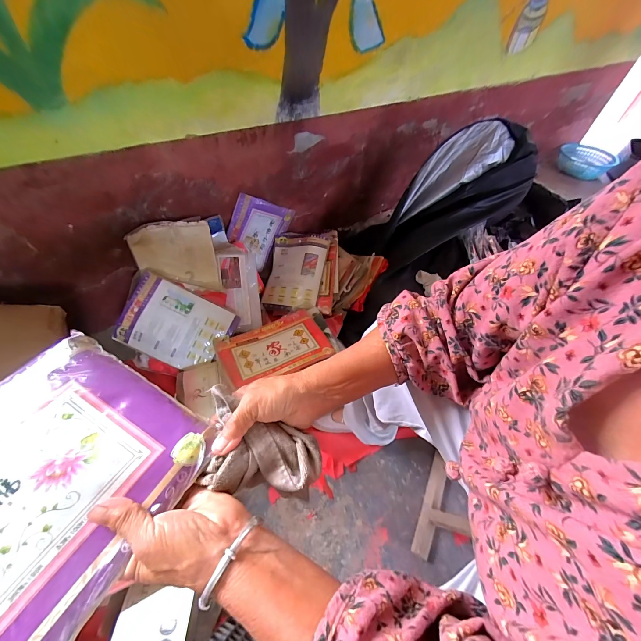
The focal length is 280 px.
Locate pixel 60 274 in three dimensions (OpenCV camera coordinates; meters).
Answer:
(-0.663, -0.118, 0.719)

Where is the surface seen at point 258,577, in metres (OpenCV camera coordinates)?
(-0.044, 0.181, 0.198)

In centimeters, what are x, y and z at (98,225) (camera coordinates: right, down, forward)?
(-54.0, -23.2, 68.5)

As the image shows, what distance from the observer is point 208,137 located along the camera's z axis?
2.203 ft

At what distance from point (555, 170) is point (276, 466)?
274.6cm

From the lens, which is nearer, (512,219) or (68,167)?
(68,167)

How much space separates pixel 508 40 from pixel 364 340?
1673 millimetres

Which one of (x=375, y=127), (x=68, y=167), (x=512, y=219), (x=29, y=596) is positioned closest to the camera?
(x=29, y=596)

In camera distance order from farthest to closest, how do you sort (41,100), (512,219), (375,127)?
1. (512,219)
2. (375,127)
3. (41,100)

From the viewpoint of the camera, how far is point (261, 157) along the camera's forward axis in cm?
78.0

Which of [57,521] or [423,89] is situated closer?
[57,521]

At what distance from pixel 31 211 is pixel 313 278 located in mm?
686

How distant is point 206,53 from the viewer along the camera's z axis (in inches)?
30.29

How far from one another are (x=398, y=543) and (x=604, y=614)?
1.944ft

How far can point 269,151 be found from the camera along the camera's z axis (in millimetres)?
781

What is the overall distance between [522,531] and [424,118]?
135.8cm

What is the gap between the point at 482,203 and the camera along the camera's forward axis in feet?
2.876

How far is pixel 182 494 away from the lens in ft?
0.789

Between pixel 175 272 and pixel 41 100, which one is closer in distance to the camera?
pixel 41 100

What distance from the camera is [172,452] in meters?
0.248

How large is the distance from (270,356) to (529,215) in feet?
3.977

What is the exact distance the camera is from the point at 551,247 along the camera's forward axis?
0.213 m

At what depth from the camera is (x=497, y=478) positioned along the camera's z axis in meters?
0.224
